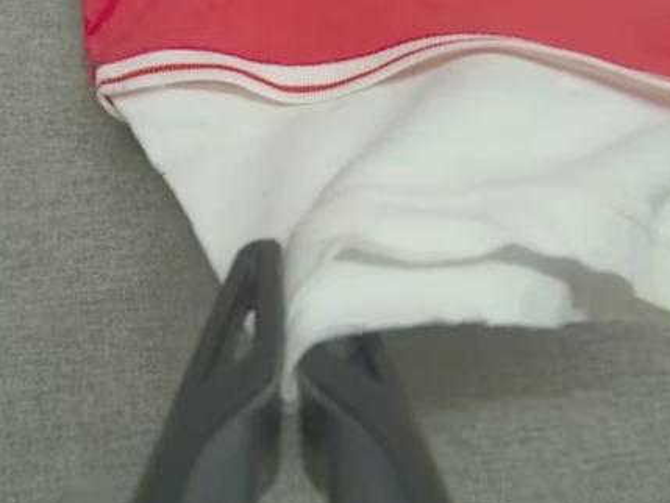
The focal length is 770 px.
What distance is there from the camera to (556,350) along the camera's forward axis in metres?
0.199

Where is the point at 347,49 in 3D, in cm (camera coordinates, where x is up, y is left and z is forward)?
(5.9, -0.4, 21.8)

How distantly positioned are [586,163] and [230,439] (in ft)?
0.415

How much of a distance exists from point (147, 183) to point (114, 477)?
73mm

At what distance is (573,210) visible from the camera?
0.502ft

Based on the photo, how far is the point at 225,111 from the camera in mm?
195

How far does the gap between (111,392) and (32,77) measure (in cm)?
9.2

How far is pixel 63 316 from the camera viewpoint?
0.565ft

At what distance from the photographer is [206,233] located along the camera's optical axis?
17.3 cm

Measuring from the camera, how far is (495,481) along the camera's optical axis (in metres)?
0.182

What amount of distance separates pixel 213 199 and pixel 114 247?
0.028 metres

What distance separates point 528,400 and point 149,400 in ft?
0.299

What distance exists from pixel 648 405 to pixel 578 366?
20 millimetres

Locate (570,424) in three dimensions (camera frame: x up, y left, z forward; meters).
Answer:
(-0.041, -0.057, 0.192)

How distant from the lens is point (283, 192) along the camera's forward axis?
171 millimetres

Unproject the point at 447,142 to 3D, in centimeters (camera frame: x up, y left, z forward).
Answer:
(2.4, -2.4, 16.5)

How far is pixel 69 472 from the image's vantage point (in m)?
0.160

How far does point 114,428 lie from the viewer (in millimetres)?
165
